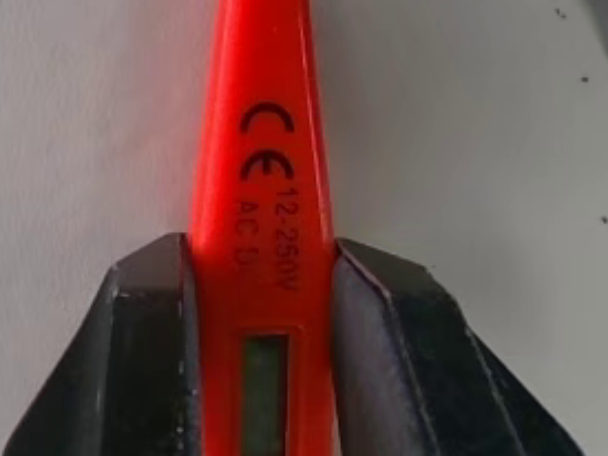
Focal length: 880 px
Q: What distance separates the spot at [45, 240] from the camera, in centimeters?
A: 9.9 centimeters
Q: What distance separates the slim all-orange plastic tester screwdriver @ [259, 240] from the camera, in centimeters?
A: 9.2 centimeters
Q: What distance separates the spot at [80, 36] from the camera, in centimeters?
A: 9.3 centimeters
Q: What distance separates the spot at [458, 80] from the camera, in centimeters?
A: 10.3 centimeters
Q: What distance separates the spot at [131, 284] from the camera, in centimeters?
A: 8.6 centimeters
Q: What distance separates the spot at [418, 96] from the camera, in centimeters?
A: 10.2 centimeters
